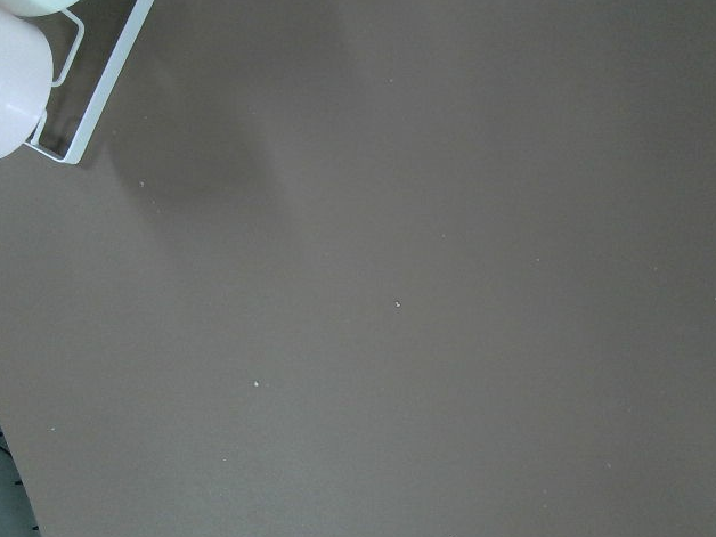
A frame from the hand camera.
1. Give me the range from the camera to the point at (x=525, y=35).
Roughly 320 millimeters.
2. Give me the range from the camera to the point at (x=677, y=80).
Roughly 315 millimeters.
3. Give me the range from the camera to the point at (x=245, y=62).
Roughly 336 millimeters.
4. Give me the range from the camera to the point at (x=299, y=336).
Roughly 348 millimeters.
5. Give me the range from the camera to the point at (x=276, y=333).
Roughly 349 millimeters.
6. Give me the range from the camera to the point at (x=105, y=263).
Roughly 356 millimeters.
